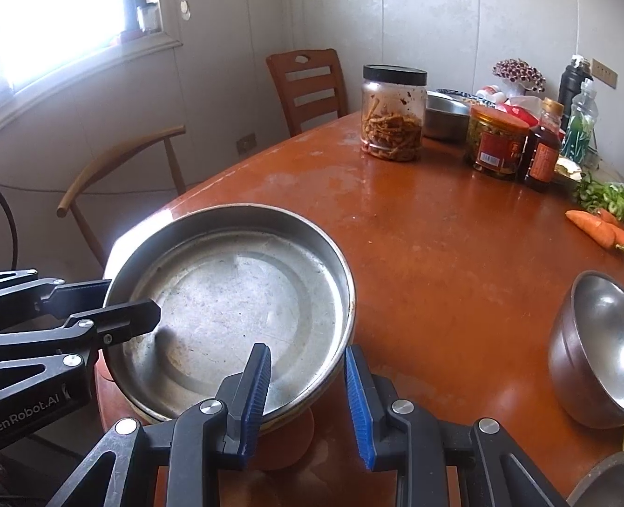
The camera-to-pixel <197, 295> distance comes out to 6.5 inches.
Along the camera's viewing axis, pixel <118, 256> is 10.7 inches out.
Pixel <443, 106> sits 20.2 inches from the camera.
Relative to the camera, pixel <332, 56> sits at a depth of 42.8 inches.
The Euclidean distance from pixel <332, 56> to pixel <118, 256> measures 49.5 inches.
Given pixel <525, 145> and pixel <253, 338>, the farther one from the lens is pixel <525, 145>.
